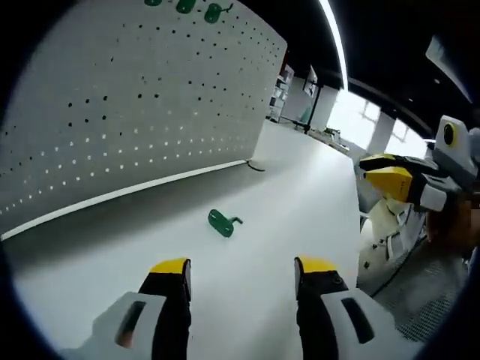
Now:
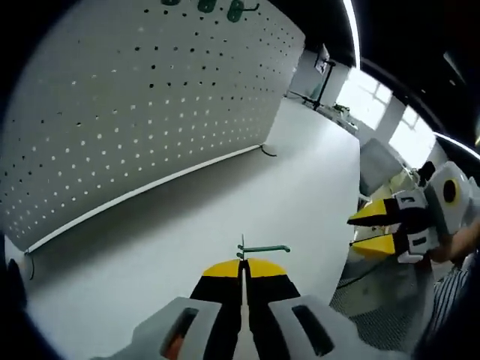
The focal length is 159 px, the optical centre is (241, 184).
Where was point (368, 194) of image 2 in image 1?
[367, 211]
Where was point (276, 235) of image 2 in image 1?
[266, 252]
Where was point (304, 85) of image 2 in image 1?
[294, 110]
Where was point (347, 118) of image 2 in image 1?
[338, 140]
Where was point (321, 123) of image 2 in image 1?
[312, 143]
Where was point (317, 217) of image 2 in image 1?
[316, 231]
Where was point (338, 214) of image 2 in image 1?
[339, 226]
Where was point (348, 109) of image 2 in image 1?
[339, 131]
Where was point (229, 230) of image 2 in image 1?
[204, 245]
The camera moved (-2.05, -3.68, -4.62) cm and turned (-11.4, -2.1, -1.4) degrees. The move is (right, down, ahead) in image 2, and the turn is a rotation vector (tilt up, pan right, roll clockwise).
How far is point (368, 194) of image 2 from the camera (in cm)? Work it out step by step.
Match in image 1: (367, 211)
Lens distortion: too large to triangulate
Estimated depth ~ 87.9 cm
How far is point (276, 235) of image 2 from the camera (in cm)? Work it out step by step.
Match in image 1: (266, 252)
Lens distortion: too large to triangulate
Estimated depth ~ 26.1 cm
